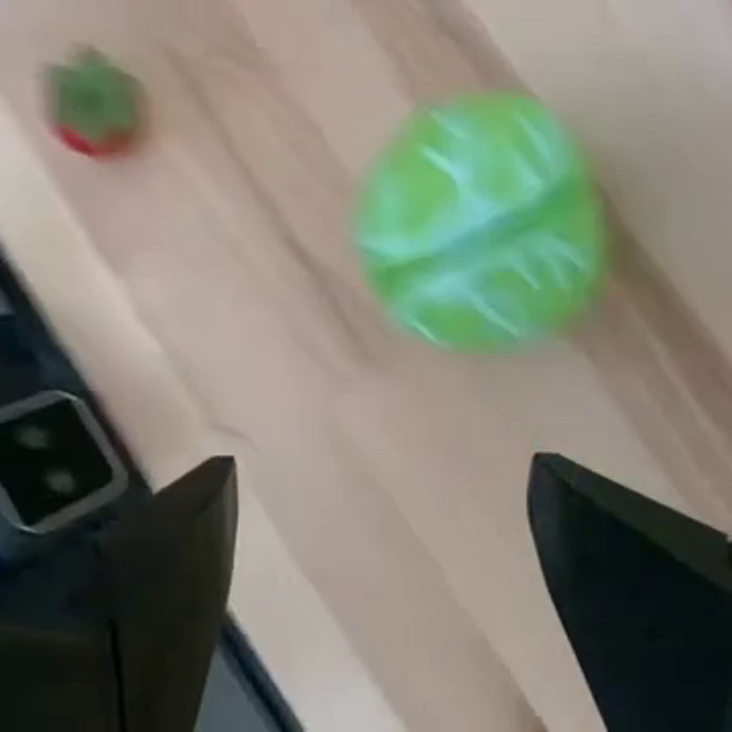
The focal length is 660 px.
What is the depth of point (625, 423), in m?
0.153
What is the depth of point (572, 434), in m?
0.160
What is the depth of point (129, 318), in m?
0.231
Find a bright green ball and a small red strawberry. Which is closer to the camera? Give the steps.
Bright green ball: pixel (480, 226), depth: about 12.0 cm
Small red strawberry: pixel (92, 88), depth: about 19.6 cm
Depths: 12.0 < 19.6
Closer to the camera: bright green ball
